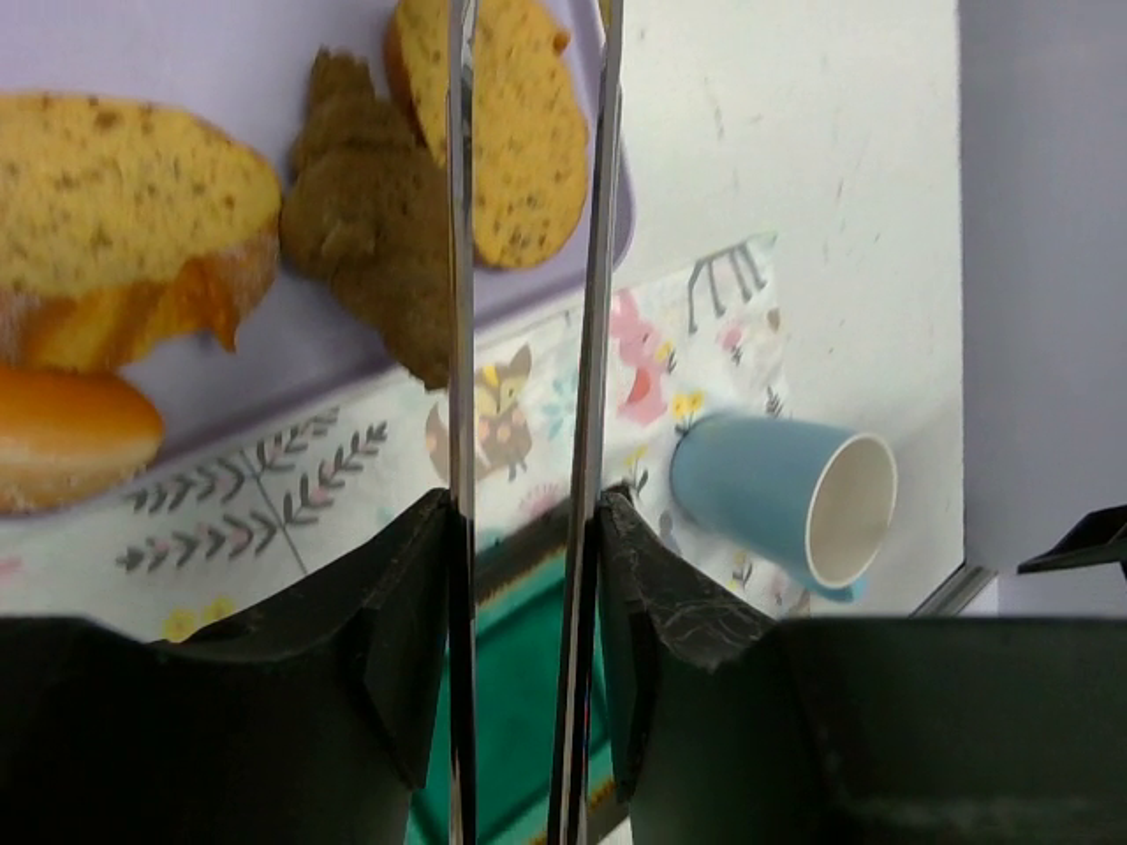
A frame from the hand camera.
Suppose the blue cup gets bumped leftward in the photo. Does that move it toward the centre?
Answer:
yes
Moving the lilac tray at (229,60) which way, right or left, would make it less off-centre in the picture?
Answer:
right
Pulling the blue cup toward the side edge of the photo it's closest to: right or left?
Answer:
right
